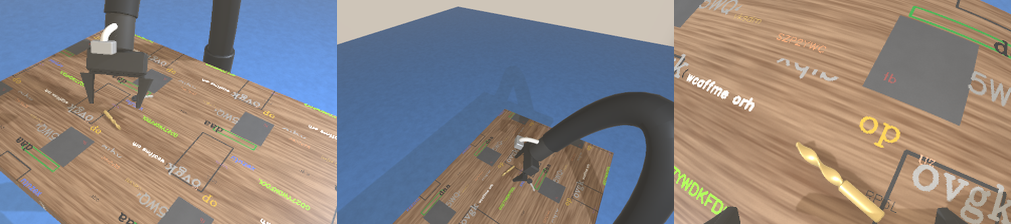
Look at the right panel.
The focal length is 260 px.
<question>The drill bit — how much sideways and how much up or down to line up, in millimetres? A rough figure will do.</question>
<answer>right 4 millimeters, then up 6 millimeters</answer>
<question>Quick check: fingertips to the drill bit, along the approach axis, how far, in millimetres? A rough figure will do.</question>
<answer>25 millimeters</answer>
